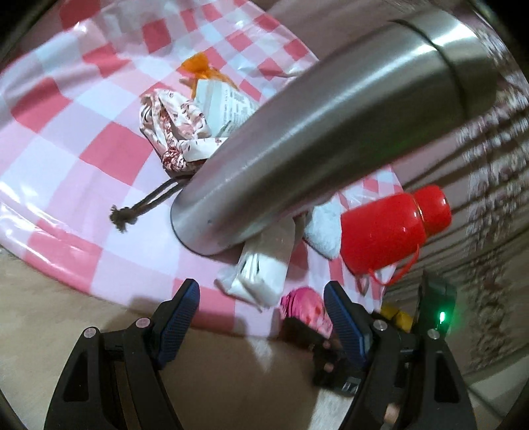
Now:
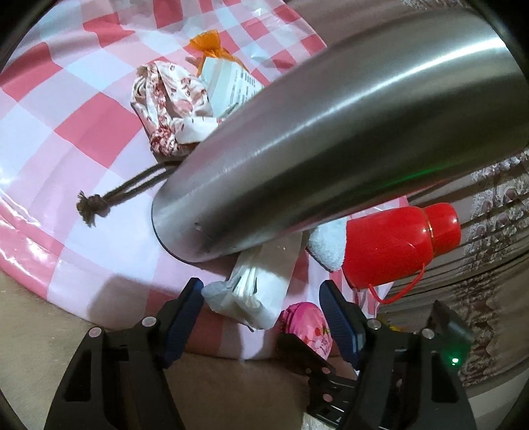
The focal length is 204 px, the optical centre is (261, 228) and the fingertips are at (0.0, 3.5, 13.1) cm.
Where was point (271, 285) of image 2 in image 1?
[272, 266]
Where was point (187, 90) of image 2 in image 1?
[187, 114]
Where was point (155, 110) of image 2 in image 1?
[163, 135]
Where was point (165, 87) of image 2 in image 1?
[168, 114]
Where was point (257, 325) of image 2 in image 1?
[263, 303]
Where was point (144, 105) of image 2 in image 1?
[153, 130]
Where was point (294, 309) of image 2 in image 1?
[294, 293]
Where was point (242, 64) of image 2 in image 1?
[230, 81]
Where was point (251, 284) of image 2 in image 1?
[255, 267]
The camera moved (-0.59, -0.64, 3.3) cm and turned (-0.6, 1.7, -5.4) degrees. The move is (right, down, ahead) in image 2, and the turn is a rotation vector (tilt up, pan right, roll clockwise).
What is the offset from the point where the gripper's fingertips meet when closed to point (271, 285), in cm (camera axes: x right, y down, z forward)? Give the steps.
Same point in image 1: (272, 266)
Lens distortion: small
With the camera's turn undone = (272, 266) rotated by (0.6, -1.7, 5.4) degrees = (262, 264)
Shift in y = 264 - 285 = -21 px
Pixels from centre = 264 - 228 = 36 px
Depth = (focal length * move down - pixels from centre * move ahead) / shift = (204 * (-0.64) - 36 * 3.3) / (-21) = (-130.56 - 118.8) / (-21) = -249.36 / (-21) = 11.9 cm
Right of the camera = (x - centre x) * depth / focal length = (271 - 261) * 11.9 / 204 = 0.6 cm
Down from the camera = (y - centre y) * depth / focal length = (285 - 228) * 11.9 / 204 = 3.3 cm
Offset = (right, down, depth) - fingertips = (0.6, 3.3, 11.9) - (0.0, 3.5, 13.1) = (0.6, -0.2, -1.2) cm
Between the fingers? yes
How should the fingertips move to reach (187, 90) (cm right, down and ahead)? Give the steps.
Same point in image 1: (187, 114)
Lens distortion: too large to triangulate
Estimated depth: about 12.6 cm
Right of the camera: about -5.8 cm
Down from the camera: about -10.9 cm
Offset = (right, down, depth) - fingertips = (-5.8, -10.9, 12.6) - (0.0, 3.5, 13.1) = (-5.8, -14.4, -0.5) cm
Between the fingers? no
